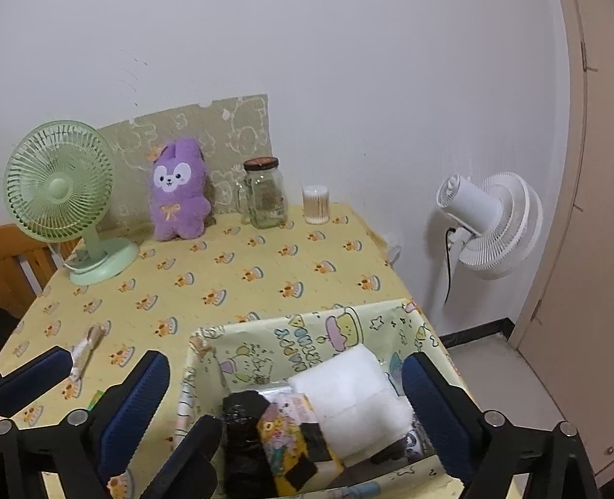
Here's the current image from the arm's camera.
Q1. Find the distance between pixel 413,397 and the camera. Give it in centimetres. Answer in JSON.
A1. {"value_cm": 9.5}

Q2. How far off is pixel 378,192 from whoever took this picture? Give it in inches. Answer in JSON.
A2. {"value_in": 30.4}

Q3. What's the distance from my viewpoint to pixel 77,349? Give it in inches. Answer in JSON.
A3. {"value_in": 11.6}

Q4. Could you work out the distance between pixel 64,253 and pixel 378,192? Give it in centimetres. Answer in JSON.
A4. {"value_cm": 88.5}

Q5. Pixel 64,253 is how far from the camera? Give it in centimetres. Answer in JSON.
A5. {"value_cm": 63.5}

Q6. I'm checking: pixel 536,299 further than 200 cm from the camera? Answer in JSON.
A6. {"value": false}

